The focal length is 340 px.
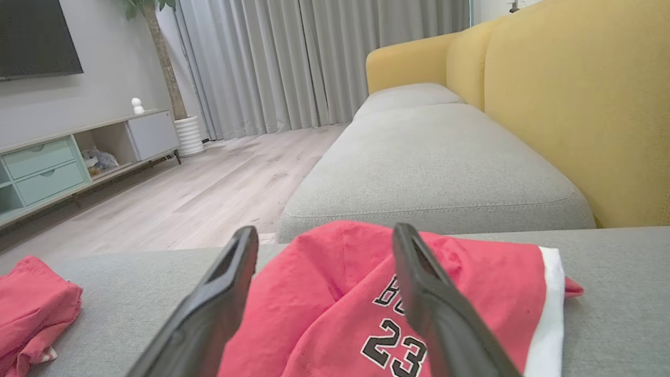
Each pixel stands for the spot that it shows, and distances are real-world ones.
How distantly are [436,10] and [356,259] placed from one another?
350.1 cm

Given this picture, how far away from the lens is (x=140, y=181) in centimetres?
263.9

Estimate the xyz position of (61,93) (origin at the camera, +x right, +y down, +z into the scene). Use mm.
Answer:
(-1928, -673, 2317)

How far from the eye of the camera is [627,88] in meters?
0.52

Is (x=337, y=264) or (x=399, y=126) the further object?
(x=399, y=126)

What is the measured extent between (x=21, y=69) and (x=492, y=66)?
102.85 inches

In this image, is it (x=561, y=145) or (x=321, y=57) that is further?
(x=321, y=57)

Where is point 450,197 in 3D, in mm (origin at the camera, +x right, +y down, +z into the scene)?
(200, 16, 596)

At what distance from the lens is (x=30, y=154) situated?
1770 mm

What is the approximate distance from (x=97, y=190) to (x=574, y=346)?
10.254 feet

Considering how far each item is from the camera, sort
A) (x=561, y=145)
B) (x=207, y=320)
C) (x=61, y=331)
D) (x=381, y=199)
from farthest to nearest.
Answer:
(x=561, y=145), (x=381, y=199), (x=61, y=331), (x=207, y=320)

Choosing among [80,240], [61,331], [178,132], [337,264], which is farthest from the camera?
[178,132]

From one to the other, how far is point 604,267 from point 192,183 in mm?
2338

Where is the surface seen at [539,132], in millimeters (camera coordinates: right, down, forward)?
(497, -134, 849)

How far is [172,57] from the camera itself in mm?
3533

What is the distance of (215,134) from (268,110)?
2.401ft

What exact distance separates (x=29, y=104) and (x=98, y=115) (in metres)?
0.52

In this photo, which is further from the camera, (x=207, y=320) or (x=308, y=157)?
(x=308, y=157)

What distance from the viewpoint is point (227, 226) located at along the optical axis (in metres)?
1.50

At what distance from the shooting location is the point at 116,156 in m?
2.54

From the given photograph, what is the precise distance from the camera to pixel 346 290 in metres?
0.26

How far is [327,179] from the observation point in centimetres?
75.0

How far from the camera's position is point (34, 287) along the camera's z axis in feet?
1.10
